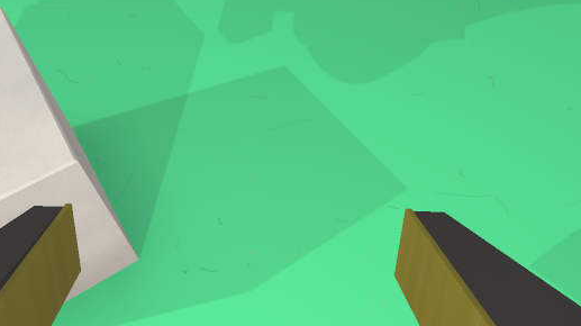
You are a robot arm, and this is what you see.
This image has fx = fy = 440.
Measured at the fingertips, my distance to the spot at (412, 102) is 19.7 cm.
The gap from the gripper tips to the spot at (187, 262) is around 12.0 cm.
